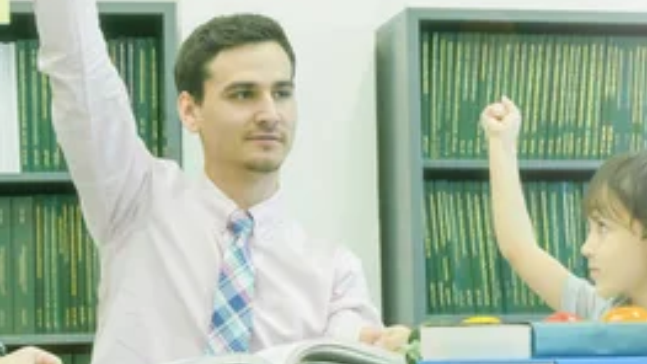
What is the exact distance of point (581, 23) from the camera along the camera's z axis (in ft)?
10.8

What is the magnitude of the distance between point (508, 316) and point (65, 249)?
3.15 ft

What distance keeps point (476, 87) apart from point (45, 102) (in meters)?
0.94

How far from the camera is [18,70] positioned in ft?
10.3

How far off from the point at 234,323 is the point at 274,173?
0.31 m

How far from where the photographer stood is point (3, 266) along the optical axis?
122 inches

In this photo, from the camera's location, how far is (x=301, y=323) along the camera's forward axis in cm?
243

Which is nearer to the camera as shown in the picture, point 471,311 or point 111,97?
point 111,97

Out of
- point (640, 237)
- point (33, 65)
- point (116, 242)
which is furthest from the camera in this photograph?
point (33, 65)

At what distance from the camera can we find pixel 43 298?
310 cm

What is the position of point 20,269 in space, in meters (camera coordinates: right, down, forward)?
(-0.63, 0.18, 3.11)

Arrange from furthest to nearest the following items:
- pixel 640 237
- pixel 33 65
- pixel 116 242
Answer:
pixel 33 65, pixel 116 242, pixel 640 237

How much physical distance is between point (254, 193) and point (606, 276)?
711 millimetres

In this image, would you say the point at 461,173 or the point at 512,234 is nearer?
the point at 512,234

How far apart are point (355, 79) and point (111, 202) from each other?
1047 mm

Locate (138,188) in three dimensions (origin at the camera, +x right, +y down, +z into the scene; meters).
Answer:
(-0.31, 0.01, 2.50)

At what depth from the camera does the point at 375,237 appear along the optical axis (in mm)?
3329

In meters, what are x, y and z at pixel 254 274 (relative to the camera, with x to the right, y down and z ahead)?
(-0.11, 0.15, 2.45)

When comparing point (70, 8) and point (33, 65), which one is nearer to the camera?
point (70, 8)

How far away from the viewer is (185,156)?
3.27 m

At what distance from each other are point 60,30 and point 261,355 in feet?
2.43

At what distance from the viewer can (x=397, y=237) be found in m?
3.29

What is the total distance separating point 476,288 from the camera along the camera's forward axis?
127 inches
